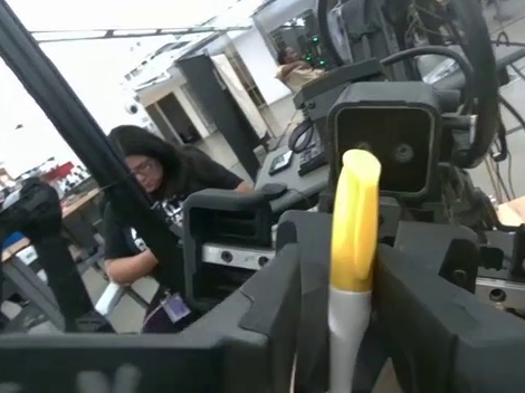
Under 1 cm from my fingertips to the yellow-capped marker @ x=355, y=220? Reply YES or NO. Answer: NO.
